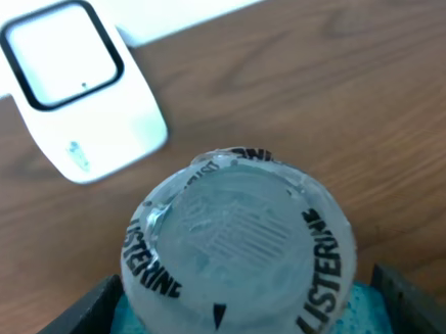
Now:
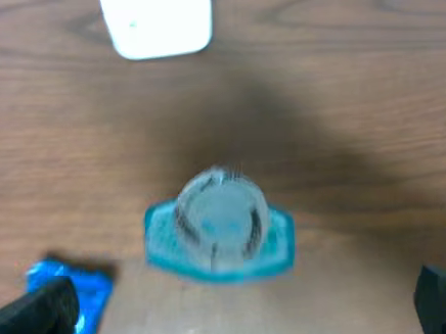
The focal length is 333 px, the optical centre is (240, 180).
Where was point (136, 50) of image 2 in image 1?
[90, 171]
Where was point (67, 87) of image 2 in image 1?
[20, 241]
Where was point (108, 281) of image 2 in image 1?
out of view
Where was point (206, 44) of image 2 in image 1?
[165, 137]
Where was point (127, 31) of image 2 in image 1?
[70, 156]
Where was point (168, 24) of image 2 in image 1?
[113, 132]
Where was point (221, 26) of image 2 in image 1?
[177, 112]
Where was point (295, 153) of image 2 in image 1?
hidden
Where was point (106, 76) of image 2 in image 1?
[64, 212]
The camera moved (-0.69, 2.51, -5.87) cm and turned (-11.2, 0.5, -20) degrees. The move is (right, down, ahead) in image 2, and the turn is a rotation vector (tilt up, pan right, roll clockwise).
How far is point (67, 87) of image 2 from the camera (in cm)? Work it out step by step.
In image 1: (20, 241)
Lens distortion: small
Corrected for the turn = (20, 241) rotated by (11.2, -0.5, 20) degrees = (18, 97)
Disparity in x = 18 - 67 = -49 px
Pixels from centre = 18 - 240 = -222 px
Depth = (focal length * move right - pixels from centre * move ahead) / disparity = (333 * (-0.69) - (-222) * (-5.87)) / (-49) = (-229.77 - 1303.14) / (-49) = -1532.91 / (-49) = 31.3 cm
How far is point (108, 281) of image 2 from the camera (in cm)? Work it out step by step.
In image 1: out of view, so can't triangulate
Estimated depth ~ 25.2 cm
